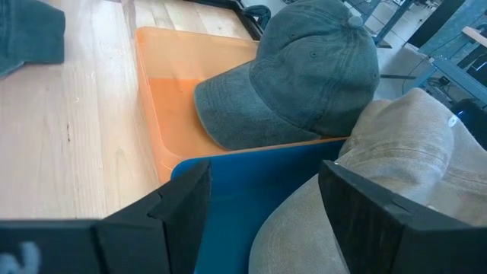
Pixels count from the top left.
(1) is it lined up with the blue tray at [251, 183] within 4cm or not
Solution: No.
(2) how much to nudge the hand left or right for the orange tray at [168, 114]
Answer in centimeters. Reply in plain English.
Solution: In the left-right direction, the orange tray at [168, 114] is displaced from the claw by 10cm to the left.
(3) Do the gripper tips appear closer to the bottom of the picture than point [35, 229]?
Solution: No.
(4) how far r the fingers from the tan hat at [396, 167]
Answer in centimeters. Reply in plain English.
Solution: The tan hat at [396, 167] lies roughly 11cm from the fingertips.
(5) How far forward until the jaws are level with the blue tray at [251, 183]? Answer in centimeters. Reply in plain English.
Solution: Ignoring sideways offset, the blue tray at [251, 183] is ahead of the fingertips along the approach axis by 13cm.
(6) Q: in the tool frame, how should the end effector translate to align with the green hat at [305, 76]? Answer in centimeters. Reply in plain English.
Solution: The lateral and vertical move bringing the gripper in line with the green hat at [305, 76] is 5cm to the right and 3cm up.
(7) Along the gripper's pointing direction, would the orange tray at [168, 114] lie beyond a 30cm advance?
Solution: No.
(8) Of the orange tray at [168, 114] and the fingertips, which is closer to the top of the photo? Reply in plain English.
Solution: The orange tray at [168, 114] is nearer the top of the photo than the fingertips.
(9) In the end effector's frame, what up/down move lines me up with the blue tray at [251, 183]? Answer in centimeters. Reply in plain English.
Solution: The up/down offset of the blue tray at [251, 183] from the tool axis, in the end effector's frame, is 8cm down.
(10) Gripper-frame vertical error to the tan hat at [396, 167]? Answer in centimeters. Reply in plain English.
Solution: The gripper's vertical error to the tan hat at [396, 167], expressed in its own frame, is 2cm down.
